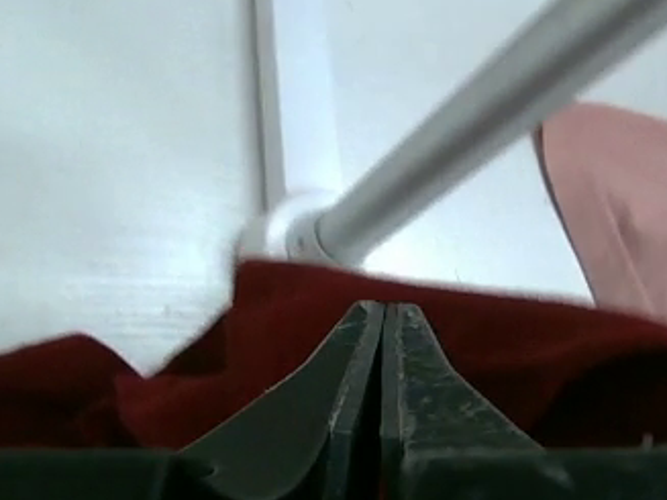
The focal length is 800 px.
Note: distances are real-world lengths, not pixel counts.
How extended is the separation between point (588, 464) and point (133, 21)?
0.377 meters

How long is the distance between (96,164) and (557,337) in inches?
9.85

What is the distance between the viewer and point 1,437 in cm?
28.5

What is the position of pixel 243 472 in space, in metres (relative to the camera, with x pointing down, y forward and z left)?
(0.020, 0.073, 0.008)

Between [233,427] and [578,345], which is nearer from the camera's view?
[233,427]

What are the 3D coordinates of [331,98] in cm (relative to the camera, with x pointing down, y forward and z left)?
(-7.2, 38.0, 0.0)

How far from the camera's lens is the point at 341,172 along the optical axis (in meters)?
0.391

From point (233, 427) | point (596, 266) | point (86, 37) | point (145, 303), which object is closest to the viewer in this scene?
point (233, 427)

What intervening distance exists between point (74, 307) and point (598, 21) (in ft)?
0.756

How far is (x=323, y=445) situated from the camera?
0.082 m

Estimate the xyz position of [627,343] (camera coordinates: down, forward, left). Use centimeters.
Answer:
(1.6, 13.5, -5.1)

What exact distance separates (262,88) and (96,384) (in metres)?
0.159

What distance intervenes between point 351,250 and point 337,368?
20.8 cm

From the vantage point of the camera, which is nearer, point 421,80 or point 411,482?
point 411,482

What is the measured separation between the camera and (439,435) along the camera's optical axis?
83mm

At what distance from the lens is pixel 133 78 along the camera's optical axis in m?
0.367

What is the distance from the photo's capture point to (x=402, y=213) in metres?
0.281

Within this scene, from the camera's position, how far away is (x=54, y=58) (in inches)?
14.03

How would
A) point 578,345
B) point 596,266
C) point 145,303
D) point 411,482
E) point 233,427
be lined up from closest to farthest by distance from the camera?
point 411,482 → point 233,427 → point 578,345 → point 145,303 → point 596,266

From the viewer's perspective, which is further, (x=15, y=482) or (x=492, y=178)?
(x=492, y=178)

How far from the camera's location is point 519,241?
41.8 cm

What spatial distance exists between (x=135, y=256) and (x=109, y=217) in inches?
0.78

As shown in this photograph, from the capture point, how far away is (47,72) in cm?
35.3
